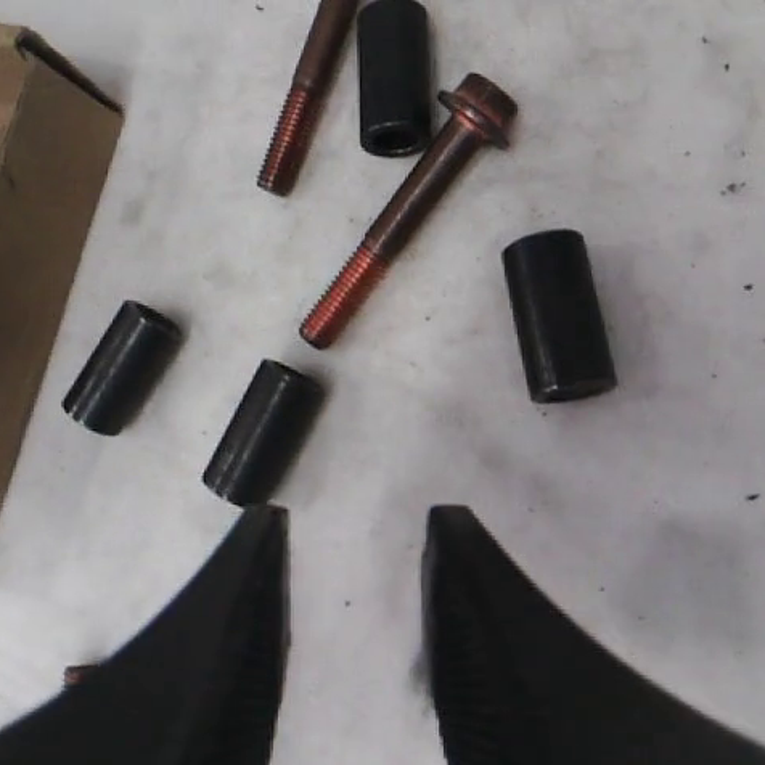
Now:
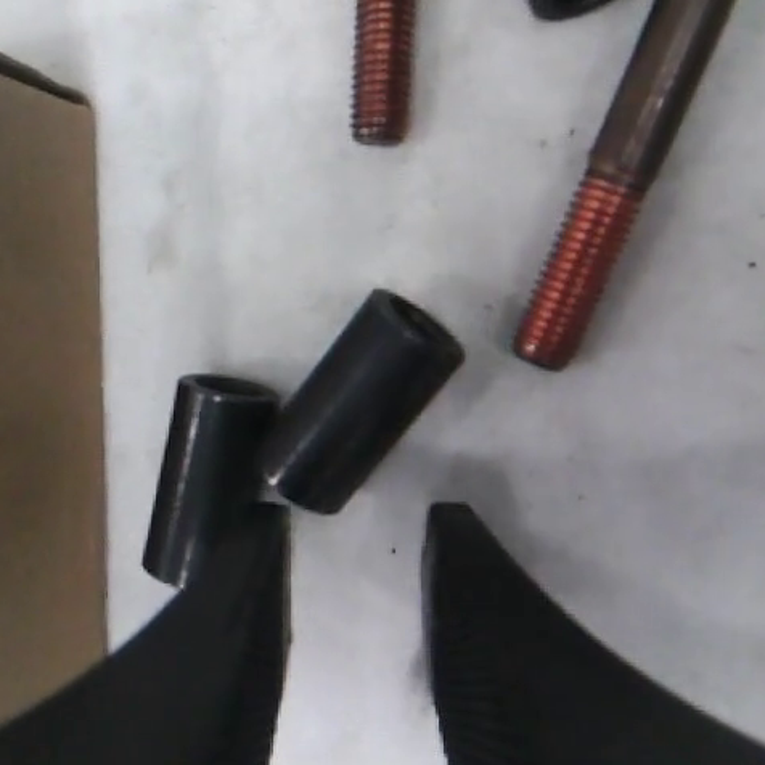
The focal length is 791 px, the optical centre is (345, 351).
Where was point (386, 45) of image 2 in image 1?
[288, 139]
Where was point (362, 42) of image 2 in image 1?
[277, 132]
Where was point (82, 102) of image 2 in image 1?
[118, 111]
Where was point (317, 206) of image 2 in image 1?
[229, 217]
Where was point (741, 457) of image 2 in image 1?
[394, 423]
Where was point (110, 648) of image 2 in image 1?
[18, 455]
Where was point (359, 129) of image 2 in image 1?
[260, 180]
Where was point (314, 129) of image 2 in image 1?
[242, 172]
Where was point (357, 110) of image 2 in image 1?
[263, 169]
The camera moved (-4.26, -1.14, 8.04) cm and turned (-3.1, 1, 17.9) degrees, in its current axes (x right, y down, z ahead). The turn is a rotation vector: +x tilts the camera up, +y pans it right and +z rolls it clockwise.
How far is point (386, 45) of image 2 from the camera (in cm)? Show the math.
Same point in image 1: (288, 139)
Lens distortion: small
Without the rotation = (288, 139) rotated by (3.1, -1, -17.9) degrees = (203, 123)
Parallax in x = 203 - 386 = -183 px
Pixels from centre = 203 - 345 = -142 px
Depth = (focal length · move right - pixels from centre · move ahead) / parallax = (791 · (-4.26) - (-142) · 8.04) / (-183) = (-3369.66 - (-1141.68)) / (-183) = -2227.98 / (-183) = 12.2 cm
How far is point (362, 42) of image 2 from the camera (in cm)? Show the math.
Same point in image 1: (277, 132)
Lens distortion: small
Without the rotation = (277, 132) rotated by (3.1, -1, -17.9) degrees = (190, 120)
Parallax in x = 190 - 362 = -172 px
Pixels from centre = 190 - 345 = -155 px
Depth = (focal length · move right - pixels from centre · move ahead) / parallax = (791 · (-4.26) - (-155) · 8.04) / (-172) = (-3369.66 - (-1246.2)) / (-172) = -2123.46 / (-172) = 12.3 cm
